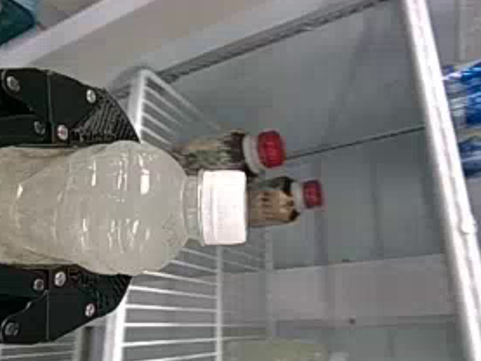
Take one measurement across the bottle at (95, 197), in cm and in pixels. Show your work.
Real size ≈ 4.6 cm
Edge pixels: (95, 146), (95, 271)
Apparent size = 271 − 146 = 125 px
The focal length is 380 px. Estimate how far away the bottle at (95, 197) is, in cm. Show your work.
Depth = focal length × real size ÷ apparent size = 380 × 4.6 ÷ 125 = 14.0 cm
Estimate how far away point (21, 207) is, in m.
0.134
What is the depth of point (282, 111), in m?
0.529
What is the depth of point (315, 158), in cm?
67.4
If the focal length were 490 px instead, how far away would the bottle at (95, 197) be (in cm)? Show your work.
Depth = focal length × real size ÷ apparent size = 490 × 4.6 ÷ 125 = 18.0 cm
